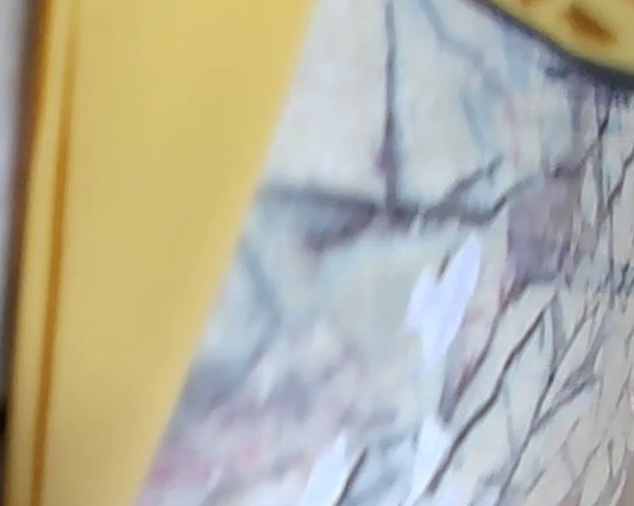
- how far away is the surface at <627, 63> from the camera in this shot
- ~11.6 cm
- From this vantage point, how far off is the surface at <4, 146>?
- ~6.6 cm
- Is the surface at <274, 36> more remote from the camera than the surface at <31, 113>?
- Yes
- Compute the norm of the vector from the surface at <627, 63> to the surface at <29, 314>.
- ~9.7 cm
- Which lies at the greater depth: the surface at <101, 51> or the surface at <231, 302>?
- The surface at <231, 302>
